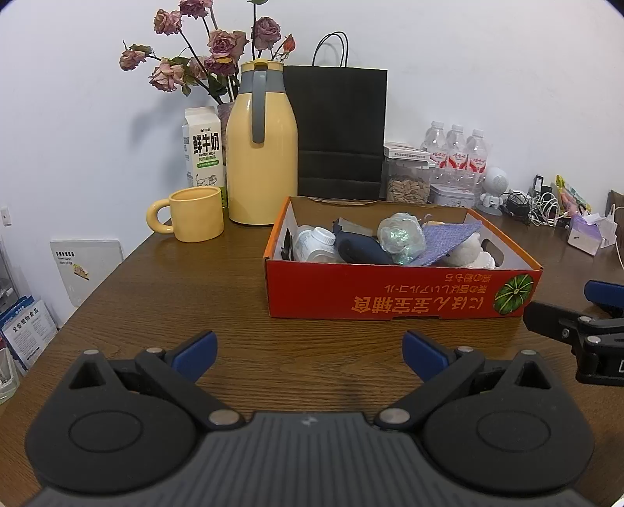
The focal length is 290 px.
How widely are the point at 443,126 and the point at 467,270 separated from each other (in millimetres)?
554

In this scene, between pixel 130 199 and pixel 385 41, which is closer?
pixel 385 41

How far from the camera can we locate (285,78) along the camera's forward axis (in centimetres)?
55.8

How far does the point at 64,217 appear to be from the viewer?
0.811m

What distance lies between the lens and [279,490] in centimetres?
3.8

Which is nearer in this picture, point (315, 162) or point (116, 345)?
point (116, 345)

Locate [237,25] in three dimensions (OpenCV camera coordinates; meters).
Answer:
(-0.190, -0.614, 0.560)

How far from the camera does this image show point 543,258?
46.8cm

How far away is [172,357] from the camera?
9.9 cm

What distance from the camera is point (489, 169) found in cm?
68.6

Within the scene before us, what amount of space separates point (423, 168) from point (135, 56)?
0.709m

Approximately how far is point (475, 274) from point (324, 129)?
47.3 cm

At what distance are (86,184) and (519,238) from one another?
129.8 centimetres

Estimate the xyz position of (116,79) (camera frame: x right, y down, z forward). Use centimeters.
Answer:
(-58.4, -54.7, 60.7)

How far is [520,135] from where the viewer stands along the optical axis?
2.164ft

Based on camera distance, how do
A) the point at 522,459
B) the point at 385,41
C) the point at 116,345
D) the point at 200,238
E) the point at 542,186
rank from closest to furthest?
1. the point at 522,459
2. the point at 116,345
3. the point at 200,238
4. the point at 385,41
5. the point at 542,186

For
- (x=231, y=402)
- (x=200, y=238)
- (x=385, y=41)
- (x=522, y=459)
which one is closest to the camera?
(x=522, y=459)

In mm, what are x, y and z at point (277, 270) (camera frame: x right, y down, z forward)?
(-31, 9, 276)

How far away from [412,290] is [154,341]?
0.894 feet

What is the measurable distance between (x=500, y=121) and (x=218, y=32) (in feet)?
2.533

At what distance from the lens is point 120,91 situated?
625mm

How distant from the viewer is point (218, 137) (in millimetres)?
567
